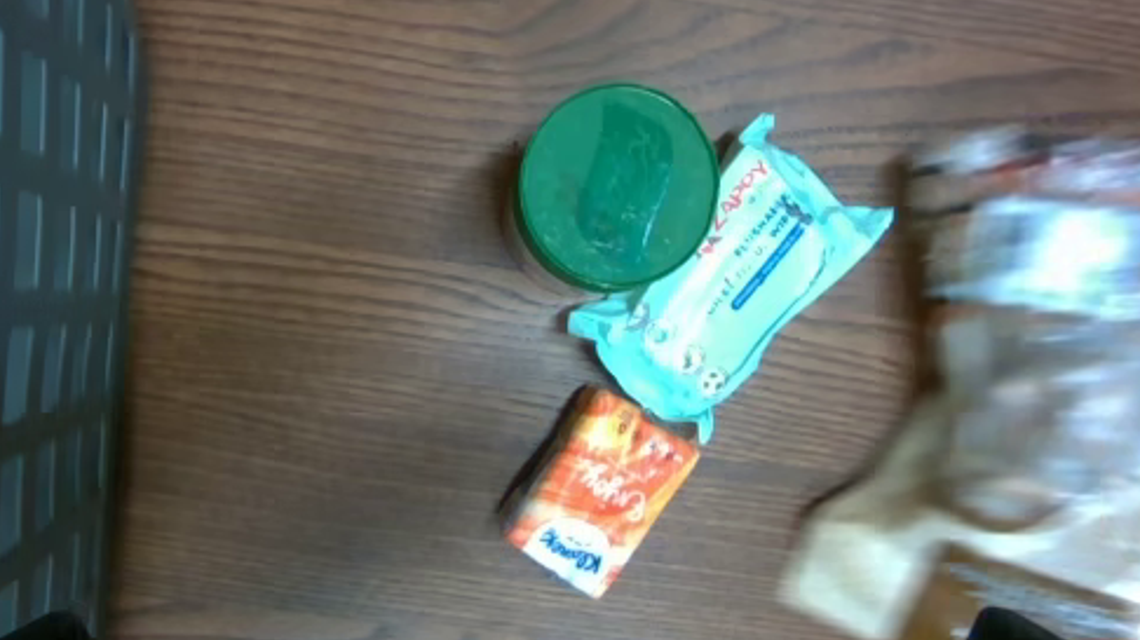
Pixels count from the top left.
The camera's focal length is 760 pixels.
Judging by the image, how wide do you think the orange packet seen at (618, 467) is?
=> 2.0 inches.
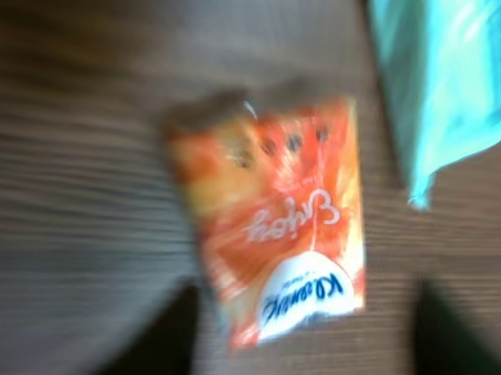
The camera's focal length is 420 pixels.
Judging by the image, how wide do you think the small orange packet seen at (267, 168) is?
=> 1.8 inches.
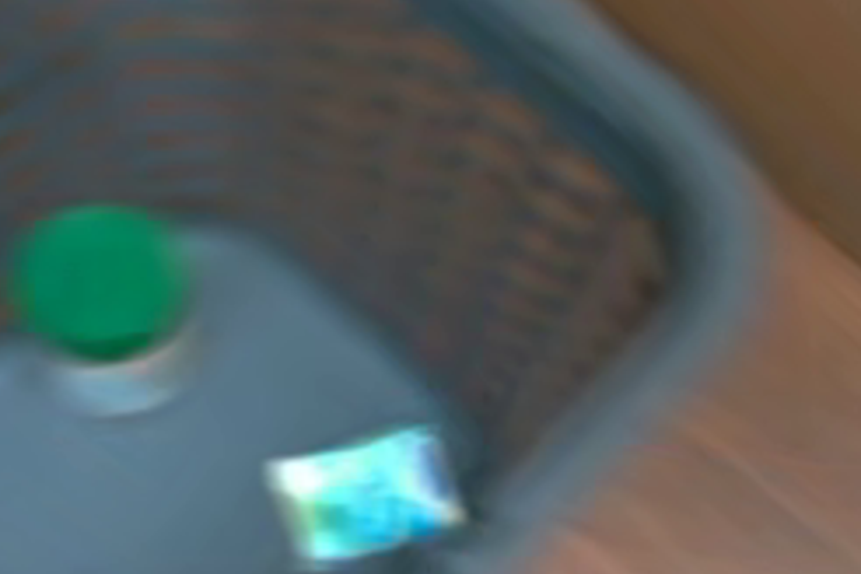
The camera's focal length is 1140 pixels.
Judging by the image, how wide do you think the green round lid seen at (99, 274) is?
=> 2.8 inches.
